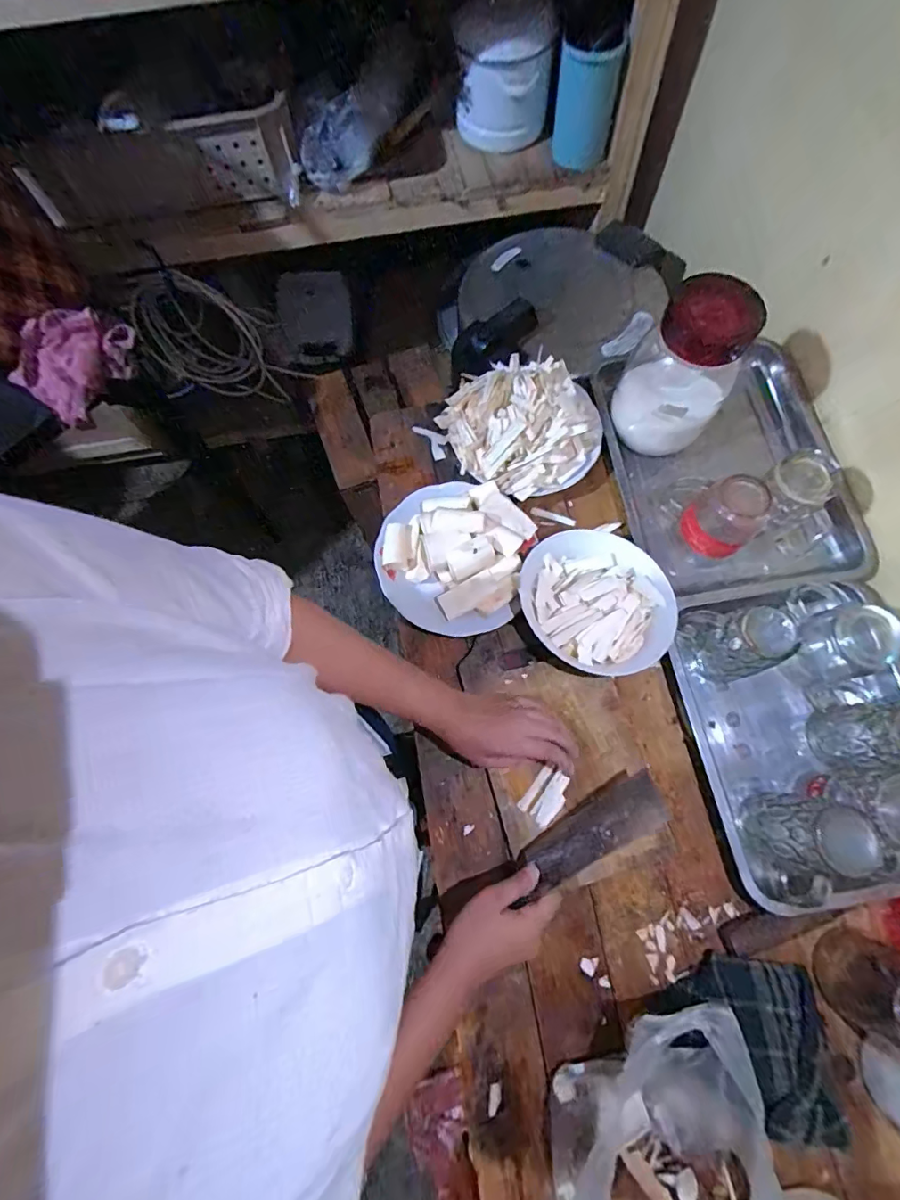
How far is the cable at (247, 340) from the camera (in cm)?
124.6
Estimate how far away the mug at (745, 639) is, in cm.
57.9
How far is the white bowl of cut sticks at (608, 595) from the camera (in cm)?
60.8
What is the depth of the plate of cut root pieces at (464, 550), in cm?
63.5
